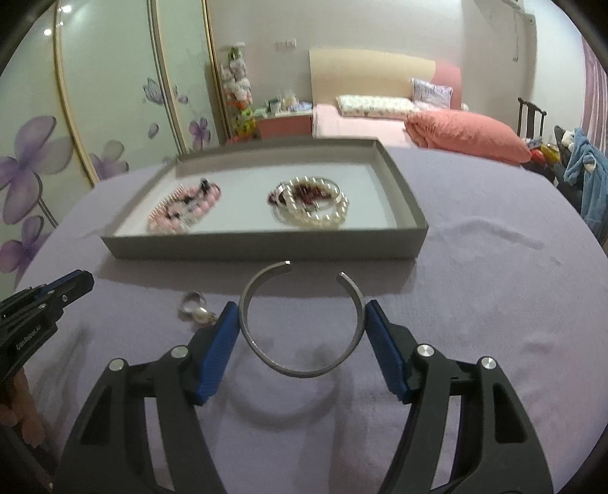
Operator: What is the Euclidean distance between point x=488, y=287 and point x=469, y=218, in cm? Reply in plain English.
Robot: Measured in 3D, the distance from point x=488, y=287 to point x=469, y=218 is 9.7 centimetres.
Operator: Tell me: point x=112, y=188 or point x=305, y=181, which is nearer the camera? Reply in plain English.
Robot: For point x=112, y=188 versus point x=305, y=181, closer to the camera is point x=305, y=181.
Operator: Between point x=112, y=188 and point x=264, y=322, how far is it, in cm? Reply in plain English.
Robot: Straight-line distance, point x=264, y=322 to point x=112, y=188: 48.4 centimetres.
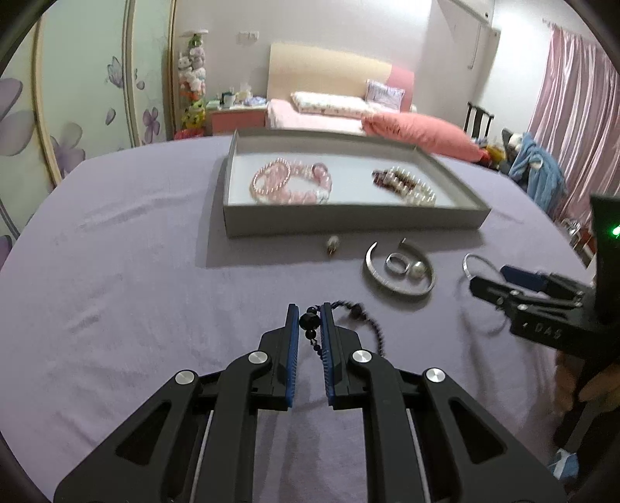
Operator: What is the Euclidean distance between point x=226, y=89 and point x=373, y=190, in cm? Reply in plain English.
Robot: Measured in 3D, the distance from point x=226, y=89 to point x=373, y=190 is 207.3 centimetres.
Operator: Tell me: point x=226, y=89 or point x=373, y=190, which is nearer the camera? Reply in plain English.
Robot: For point x=226, y=89 versus point x=373, y=190, closer to the camera is point x=373, y=190.
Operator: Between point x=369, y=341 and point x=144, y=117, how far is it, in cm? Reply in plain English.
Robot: Straight-line distance, point x=144, y=117 to point x=369, y=341: 176.4 centimetres.
